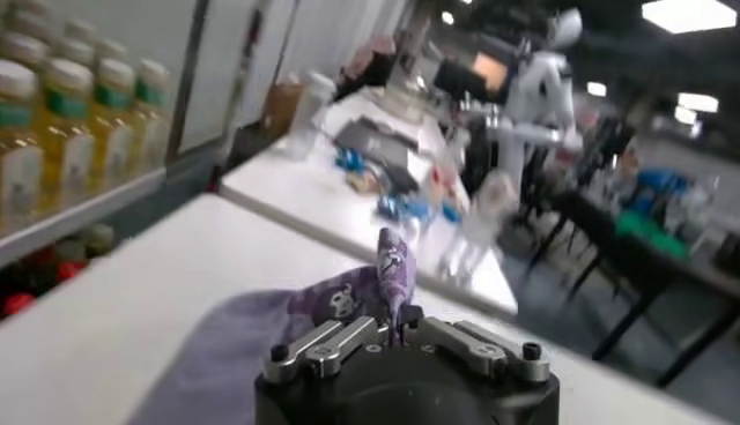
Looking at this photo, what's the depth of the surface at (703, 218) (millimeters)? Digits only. 6163
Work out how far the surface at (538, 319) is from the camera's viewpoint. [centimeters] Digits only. 248.8
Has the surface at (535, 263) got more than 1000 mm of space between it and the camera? Yep
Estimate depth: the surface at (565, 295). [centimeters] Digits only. 305.3
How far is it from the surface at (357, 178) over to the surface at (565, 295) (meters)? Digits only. 2.756
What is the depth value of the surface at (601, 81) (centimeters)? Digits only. 647.2
